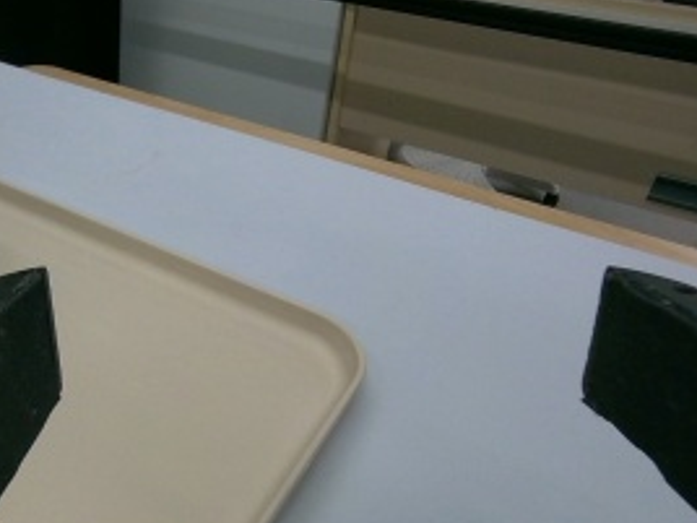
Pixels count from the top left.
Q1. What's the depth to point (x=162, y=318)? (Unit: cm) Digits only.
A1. 25.4

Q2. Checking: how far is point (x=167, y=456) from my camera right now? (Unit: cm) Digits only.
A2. 19.1

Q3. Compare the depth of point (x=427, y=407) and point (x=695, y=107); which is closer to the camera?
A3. point (x=427, y=407)

